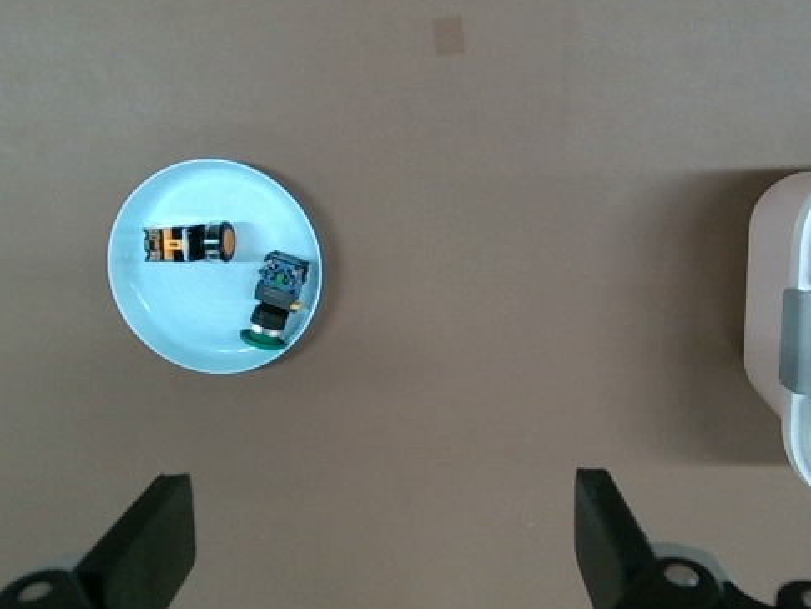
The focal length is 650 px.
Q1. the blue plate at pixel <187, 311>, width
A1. About 0.18m, judging by the image.

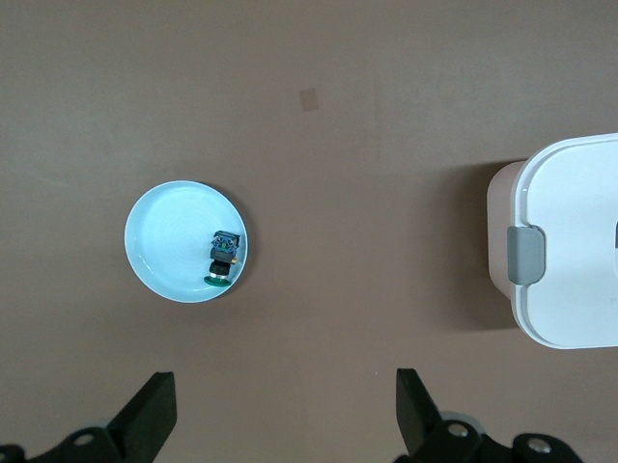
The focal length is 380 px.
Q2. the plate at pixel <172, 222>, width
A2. About 0.18m, judging by the image.

